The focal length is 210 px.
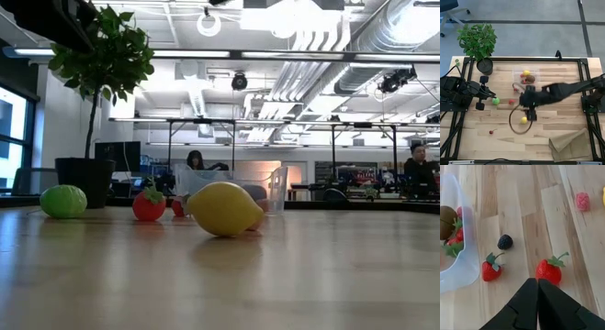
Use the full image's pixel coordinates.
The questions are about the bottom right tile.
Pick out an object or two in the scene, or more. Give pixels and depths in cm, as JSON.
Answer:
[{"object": "kiwi", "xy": [441, 222], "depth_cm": 38.3}]

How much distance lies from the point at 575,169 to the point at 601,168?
4.5 cm

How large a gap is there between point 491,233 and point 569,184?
16.5cm

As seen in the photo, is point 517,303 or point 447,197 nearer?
point 517,303

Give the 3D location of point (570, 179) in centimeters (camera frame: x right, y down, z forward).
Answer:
(8.7, -12.3, 38.8)

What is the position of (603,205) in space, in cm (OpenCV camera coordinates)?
(13.1, -6.7, 34.4)

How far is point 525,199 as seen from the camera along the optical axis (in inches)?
15.63

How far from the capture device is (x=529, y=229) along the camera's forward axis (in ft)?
1.197

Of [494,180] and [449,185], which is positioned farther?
[449,185]

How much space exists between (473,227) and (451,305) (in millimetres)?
148

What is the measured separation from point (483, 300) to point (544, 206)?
189mm

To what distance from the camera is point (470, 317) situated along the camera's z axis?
1.065 ft

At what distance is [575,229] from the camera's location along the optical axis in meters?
0.339

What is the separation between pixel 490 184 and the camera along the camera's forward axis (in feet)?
1.450

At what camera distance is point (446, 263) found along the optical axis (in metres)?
0.383

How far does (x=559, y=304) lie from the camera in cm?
7.4

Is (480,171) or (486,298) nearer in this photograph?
(486,298)

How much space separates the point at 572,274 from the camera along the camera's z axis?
30.9 centimetres
